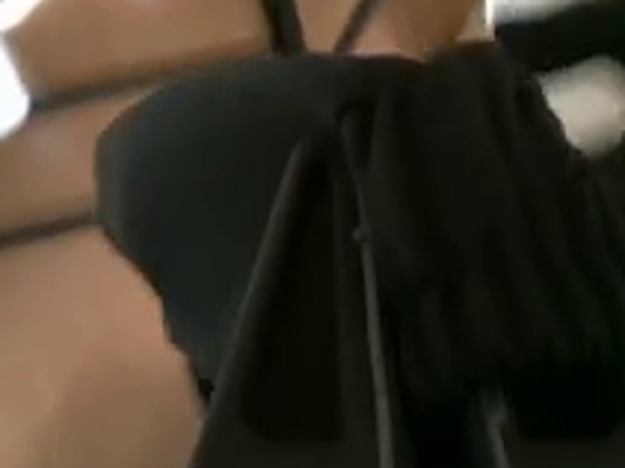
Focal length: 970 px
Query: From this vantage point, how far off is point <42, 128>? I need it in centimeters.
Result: 126.4cm
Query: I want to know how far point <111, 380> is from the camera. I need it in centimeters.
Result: 123.3cm
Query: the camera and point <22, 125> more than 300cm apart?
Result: no
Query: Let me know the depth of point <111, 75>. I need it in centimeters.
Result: 128.8cm
